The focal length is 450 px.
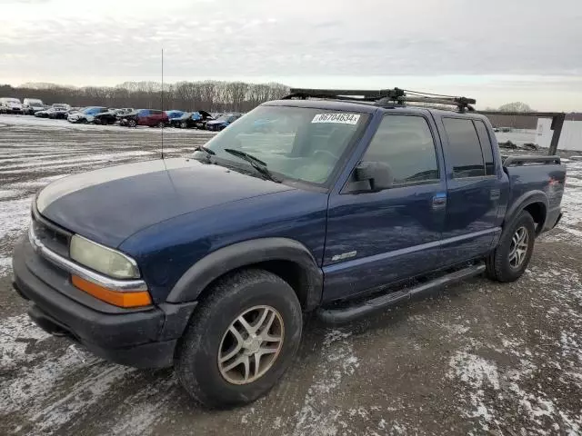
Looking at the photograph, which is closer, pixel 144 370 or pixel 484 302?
pixel 144 370

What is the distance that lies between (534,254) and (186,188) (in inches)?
211

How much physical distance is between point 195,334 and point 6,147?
52.6 ft

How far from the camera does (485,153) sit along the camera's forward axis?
14.2 feet

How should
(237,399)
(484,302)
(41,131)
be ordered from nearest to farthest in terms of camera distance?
(237,399) < (484,302) < (41,131)

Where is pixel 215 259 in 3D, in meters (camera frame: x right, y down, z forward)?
(-0.41, 0.22, 2.40)

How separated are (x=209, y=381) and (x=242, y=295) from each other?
0.51 m

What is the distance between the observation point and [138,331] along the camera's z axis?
7.34 ft

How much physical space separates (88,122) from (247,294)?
3911 cm

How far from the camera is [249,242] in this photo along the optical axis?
256 centimetres

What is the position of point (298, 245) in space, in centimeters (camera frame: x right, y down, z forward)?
(5, 17, 277)

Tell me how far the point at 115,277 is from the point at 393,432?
1765 millimetres

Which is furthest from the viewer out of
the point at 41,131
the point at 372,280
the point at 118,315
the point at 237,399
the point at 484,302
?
the point at 41,131

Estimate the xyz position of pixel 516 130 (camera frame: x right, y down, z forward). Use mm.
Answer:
(19366, -7521, 38438)

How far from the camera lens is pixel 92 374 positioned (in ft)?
9.64

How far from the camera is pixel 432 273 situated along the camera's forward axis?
13.4ft

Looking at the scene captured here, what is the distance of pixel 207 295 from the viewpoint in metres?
2.50

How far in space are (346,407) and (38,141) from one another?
1919cm

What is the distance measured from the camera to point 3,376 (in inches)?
112

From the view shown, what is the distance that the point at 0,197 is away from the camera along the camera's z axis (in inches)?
295

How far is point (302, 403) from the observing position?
110 inches

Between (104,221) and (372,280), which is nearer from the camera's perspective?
(104,221)

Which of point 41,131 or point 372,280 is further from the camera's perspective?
point 41,131
